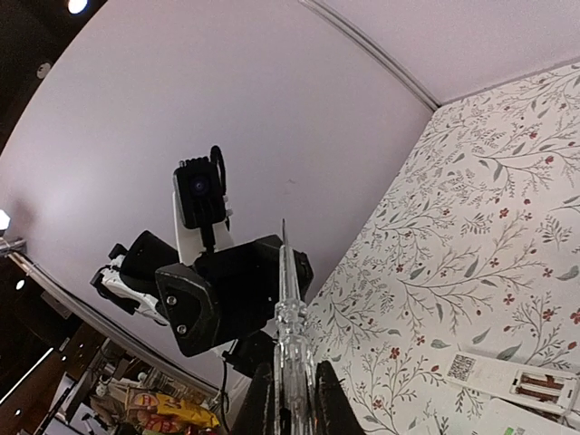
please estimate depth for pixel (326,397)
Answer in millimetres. About 68 mm.
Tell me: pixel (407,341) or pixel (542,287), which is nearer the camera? Pixel (542,287) is nearer.
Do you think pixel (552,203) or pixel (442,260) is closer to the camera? Pixel (552,203) is in front.
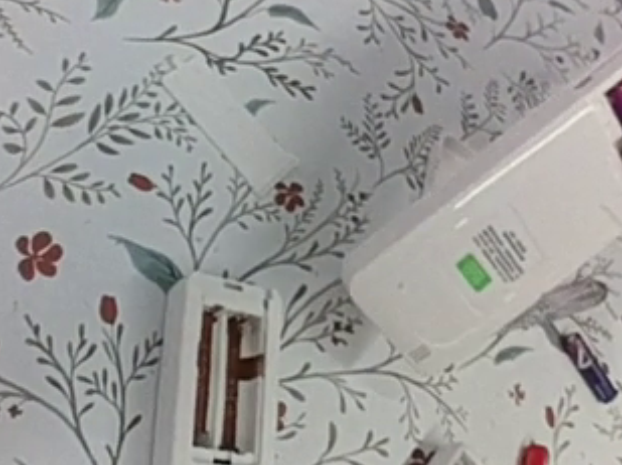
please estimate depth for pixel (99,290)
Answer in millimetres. About 219 mm.
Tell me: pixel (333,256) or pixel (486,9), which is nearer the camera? Pixel (333,256) is nearer.
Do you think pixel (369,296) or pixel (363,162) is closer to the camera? Pixel (369,296) is in front.
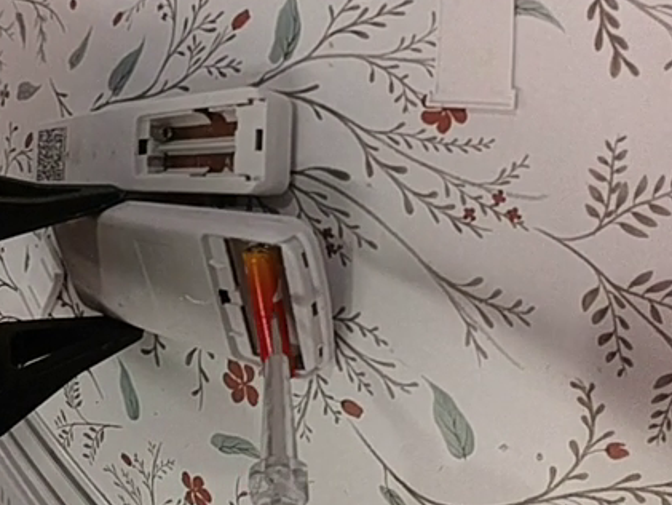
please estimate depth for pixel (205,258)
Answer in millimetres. About 168 mm.
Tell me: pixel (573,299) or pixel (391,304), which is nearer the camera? Pixel (573,299) is nearer.
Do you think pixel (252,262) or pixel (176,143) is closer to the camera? Pixel (252,262) is in front.
